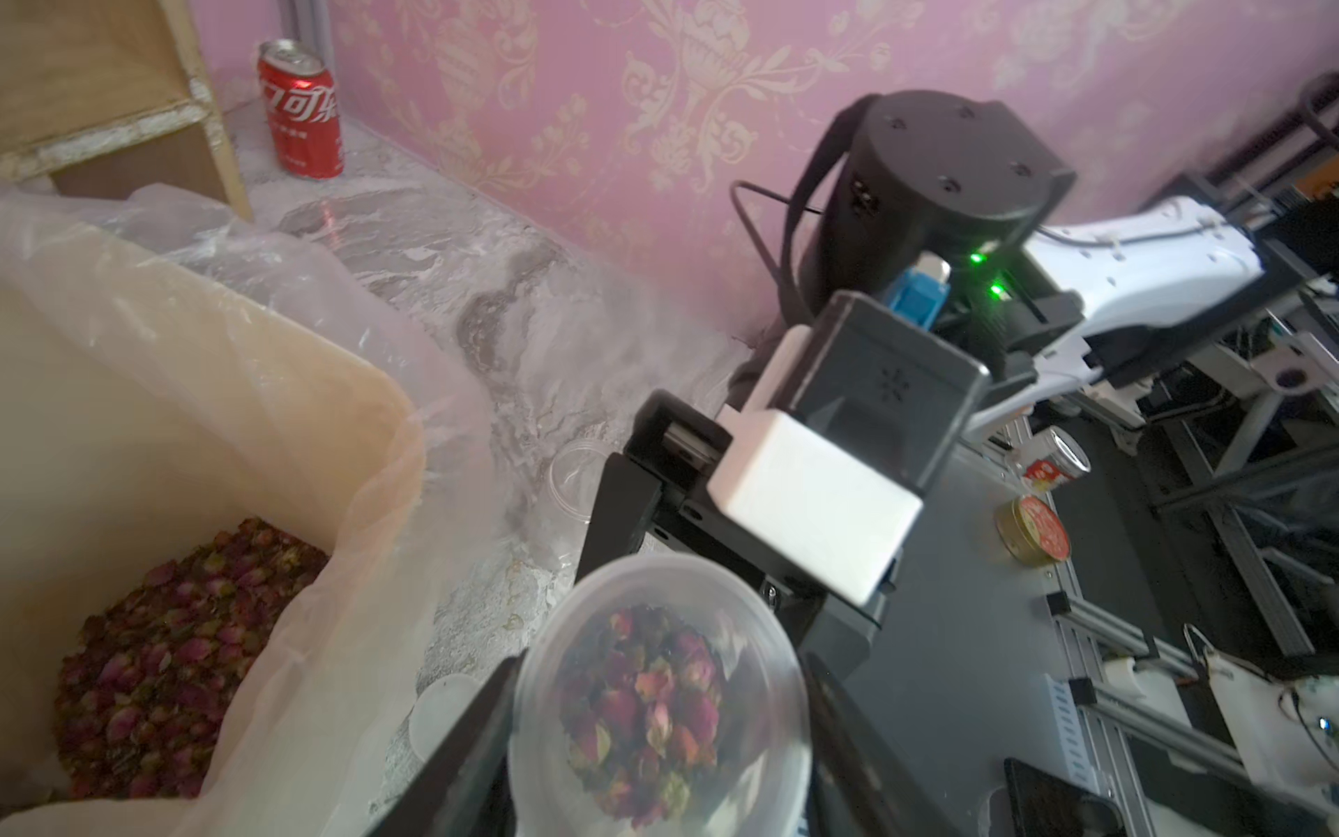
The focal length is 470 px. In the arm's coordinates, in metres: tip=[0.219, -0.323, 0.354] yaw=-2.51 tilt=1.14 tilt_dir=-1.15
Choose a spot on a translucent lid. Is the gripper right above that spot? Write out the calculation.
Translucent lid: pixel (662, 704)
Spot straight below the gripper: (664, 677)
Error right in the picture ≈ -0.006 m
Error up in the picture ≈ -0.006 m
Picture right, in the arm's axes = (cos(yaw), sin(yaw)) = (cos(-2.51), sin(-2.51)) = (-0.807, -0.590)
Picture up, in the arm's axes = (-sin(yaw), cos(yaw)) = (0.590, -0.807)
Move = error right × picture right + error up × picture up = -0.006 × (-0.807, -0.590) + (-0.006) × (0.590, -0.807) = (0.001, 0.008) m
New position = tip + move = (0.219, -0.323) + (0.001, 0.008) = (0.220, -0.315) m
Distance to move = √(0.001² + 0.008²) = 0.008 m
Lined up (within 0.02 m)? 0.008 < 0.02, so yes
